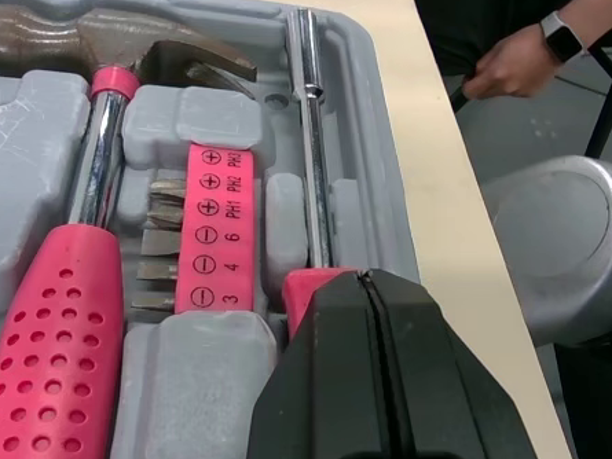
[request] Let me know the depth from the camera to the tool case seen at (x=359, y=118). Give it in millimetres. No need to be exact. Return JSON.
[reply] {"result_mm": 145}
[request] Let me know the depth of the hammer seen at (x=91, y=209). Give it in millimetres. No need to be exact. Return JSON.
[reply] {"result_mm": 119}
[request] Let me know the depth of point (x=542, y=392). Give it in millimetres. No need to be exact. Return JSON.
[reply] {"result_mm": 134}
